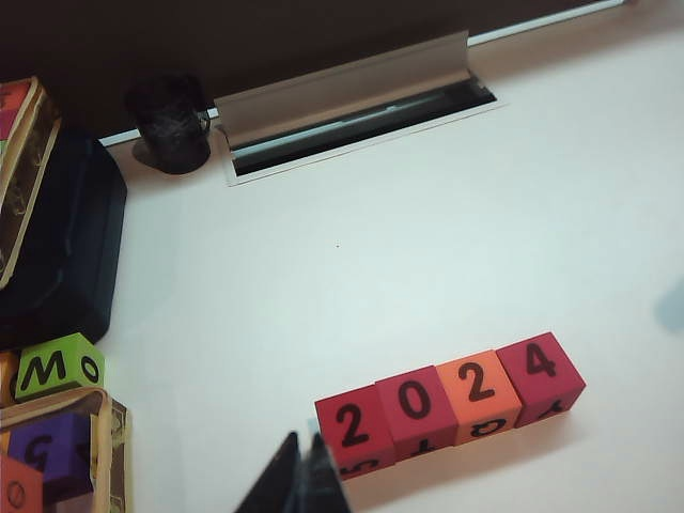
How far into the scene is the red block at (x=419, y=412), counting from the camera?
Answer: Approximately 37.1 cm.
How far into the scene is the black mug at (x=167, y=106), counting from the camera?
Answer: Approximately 59.4 cm.
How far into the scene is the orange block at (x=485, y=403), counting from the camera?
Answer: Approximately 37.0 cm.
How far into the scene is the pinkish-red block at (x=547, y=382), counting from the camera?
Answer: Approximately 37.6 cm.
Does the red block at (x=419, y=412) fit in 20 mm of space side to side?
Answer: Nope.
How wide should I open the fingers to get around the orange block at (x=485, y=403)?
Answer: Approximately 5.0 cm.
